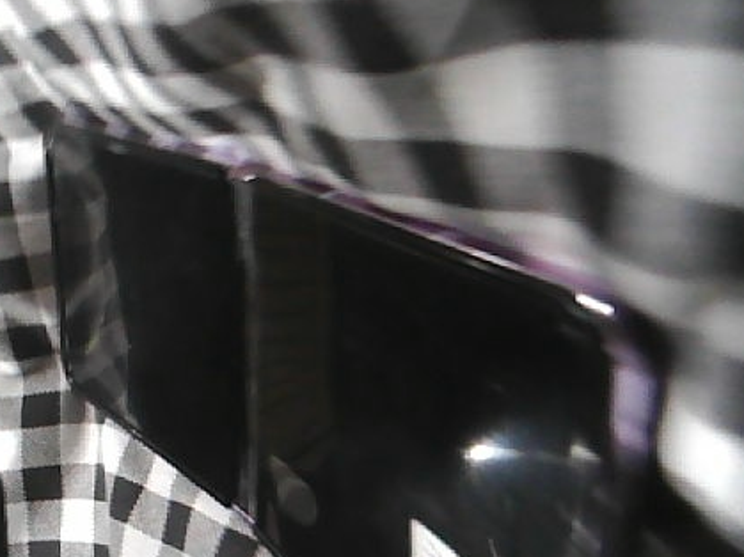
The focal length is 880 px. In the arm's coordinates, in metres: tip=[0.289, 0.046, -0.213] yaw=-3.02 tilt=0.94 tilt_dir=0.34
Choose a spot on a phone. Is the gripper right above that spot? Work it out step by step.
Phone: at (430, 430)
Spot straight below the gripper: (394, 476)
Error right in the picture ~ 0.004 m
Error up in the picture ~ 0.012 m
Picture right, in the arm's axes = (cos(yaw), sin(yaw)) = (cos(-3.02), sin(-3.02)) = (-0.993, -0.121)
Picture up, in the arm's axes = (-sin(yaw), cos(yaw)) = (0.121, -0.993)
Move = error right * picture right + error up * picture up = 0.004 * (-0.993, -0.121) + 0.012 * (0.121, -0.993) = (-0.003, -0.012) m
New position = tip + move = (0.289, 0.046) + (-0.003, -0.012) = (0.286, 0.034) m
Length of the move = sqrt((-0.003)**2 + (-0.012)**2) = 0.012 m
Lined up (within 0.02 m)? 0.012 < 0.02, so yes
